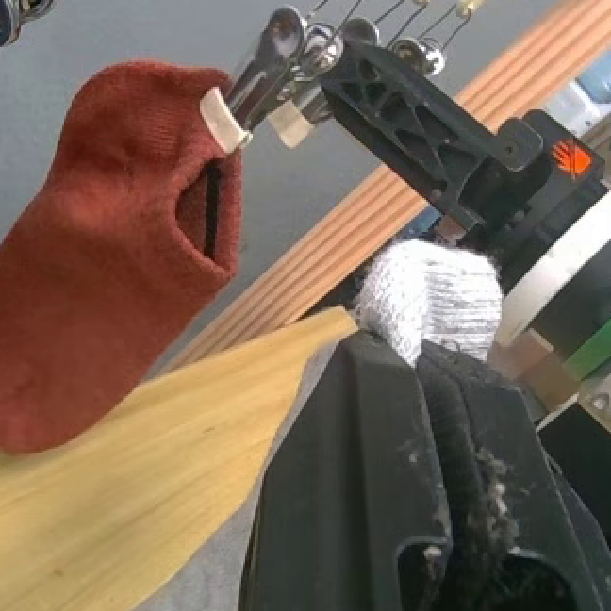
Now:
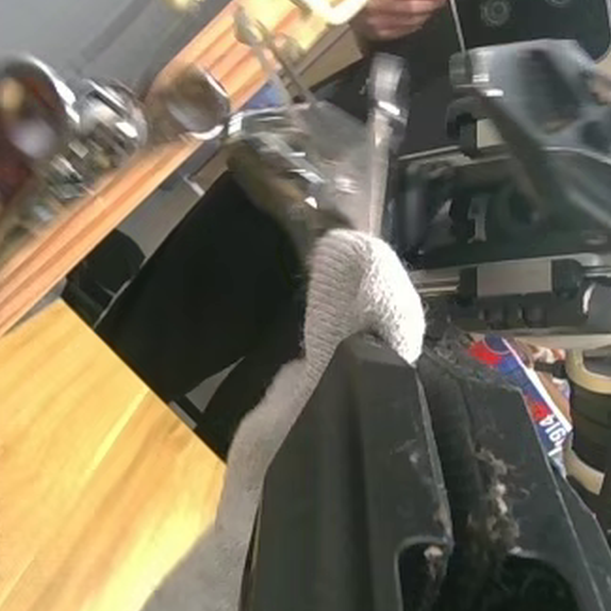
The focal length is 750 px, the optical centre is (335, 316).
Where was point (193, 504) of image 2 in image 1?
hidden
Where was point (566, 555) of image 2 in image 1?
on the gripper
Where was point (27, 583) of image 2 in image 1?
hidden
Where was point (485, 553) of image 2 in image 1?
on the gripper
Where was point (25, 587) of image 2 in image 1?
hidden
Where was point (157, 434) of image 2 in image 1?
hidden
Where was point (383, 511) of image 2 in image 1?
on the gripper
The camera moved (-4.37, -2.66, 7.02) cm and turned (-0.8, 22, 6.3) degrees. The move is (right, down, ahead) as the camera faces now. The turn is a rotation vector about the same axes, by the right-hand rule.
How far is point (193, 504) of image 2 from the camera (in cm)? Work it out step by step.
Same point in image 1: hidden, so can't triangulate
Depth by eye ≈ 53.3 cm
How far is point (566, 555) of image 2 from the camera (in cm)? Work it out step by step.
Same point in image 1: it moves with the camera, so can't triangulate
Depth by eye ≈ 6.3 cm
